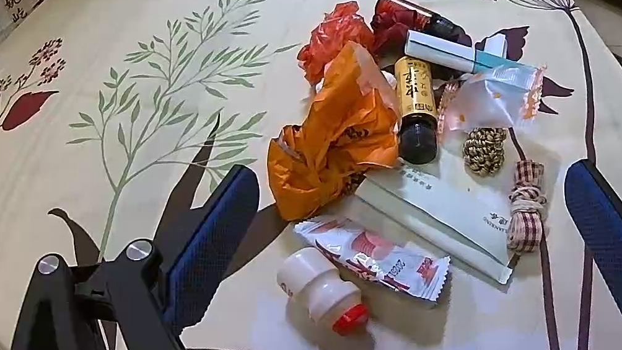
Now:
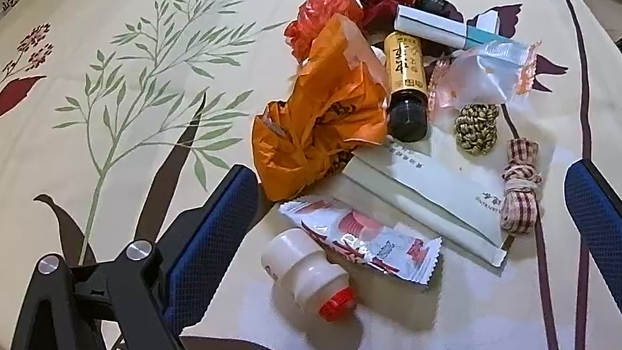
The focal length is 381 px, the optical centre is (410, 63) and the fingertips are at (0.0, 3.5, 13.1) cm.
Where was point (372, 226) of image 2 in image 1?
[384, 246]
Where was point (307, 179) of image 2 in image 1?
[321, 199]
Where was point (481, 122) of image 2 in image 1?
[489, 145]
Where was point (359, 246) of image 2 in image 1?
[371, 264]
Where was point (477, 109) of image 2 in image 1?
[485, 132]
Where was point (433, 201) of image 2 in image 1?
[442, 221]
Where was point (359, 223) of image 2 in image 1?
[371, 242]
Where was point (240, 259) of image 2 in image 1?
[254, 275]
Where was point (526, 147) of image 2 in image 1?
[532, 168]
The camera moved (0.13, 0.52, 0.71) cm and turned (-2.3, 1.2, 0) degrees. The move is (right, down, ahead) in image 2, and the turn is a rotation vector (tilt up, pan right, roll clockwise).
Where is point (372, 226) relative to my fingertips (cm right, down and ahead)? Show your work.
Match in image 1: (384, 246)
Lens distortion: too large to triangulate
Estimated depth ~ 15.1 cm
Right of the camera ~ -1.6 cm
Down from the camera ~ 6.9 cm
From the fingertips = (right, down, depth) - fingertips = (-1.6, 6.9, 15.1) - (0.0, 3.5, 13.1) = (-1.6, 3.4, 2.0) cm
Is that point where the fingertips would close? no
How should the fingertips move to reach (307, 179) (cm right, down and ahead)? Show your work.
Match in image 1: (321, 199)
Lens distortion: small
Corrected for the turn = (321, 199) rotated by (2.3, -1.2, 0) degrees = (314, 183)
Disparity in x = 314 - 307 = 7 px, too small to triangulate
Estimated depth ~ 16.8 cm
Right of the camera ~ -4.8 cm
Down from the camera ~ 5.4 cm
From the fingertips = (right, down, depth) - fingertips = (-4.8, 5.4, 16.8) - (0.0, 3.5, 13.1) = (-4.8, 1.9, 3.7) cm
Is that point where the fingertips would close? no
